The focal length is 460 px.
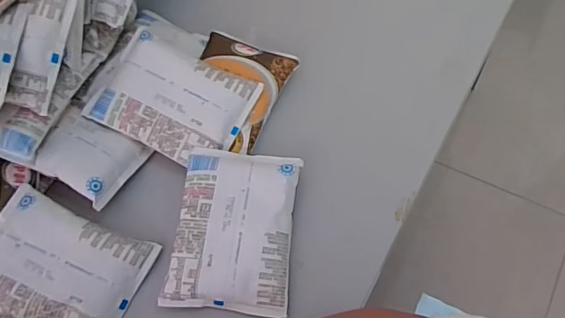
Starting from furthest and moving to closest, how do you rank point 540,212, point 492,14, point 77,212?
point 540,212 > point 492,14 > point 77,212

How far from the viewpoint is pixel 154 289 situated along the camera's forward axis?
37.9 cm

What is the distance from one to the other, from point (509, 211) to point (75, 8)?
3.648ft

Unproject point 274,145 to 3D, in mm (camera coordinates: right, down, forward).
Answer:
(-7, -12, 424)

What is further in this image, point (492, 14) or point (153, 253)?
point (492, 14)

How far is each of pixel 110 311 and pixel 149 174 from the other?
0.400 ft

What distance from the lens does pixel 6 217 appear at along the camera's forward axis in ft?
1.28

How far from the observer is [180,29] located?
0.50m

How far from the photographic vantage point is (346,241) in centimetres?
37.7

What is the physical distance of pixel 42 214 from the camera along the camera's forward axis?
1.264ft

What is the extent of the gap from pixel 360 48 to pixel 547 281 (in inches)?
35.23

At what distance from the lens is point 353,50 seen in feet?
1.63

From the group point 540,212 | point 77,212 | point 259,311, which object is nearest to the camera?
point 259,311

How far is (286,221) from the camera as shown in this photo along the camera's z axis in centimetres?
37.4

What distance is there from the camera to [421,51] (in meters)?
0.48

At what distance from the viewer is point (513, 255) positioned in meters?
1.11

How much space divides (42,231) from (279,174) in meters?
0.19

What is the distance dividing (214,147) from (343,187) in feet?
0.39

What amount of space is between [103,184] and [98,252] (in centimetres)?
6.0

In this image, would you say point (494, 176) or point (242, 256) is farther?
point (494, 176)

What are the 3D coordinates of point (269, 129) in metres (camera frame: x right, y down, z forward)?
(-0.012, -0.027, 0.435)

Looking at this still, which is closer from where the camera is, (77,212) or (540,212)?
(77,212)

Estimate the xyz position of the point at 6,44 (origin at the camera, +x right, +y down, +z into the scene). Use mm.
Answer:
(-211, -87, 376)
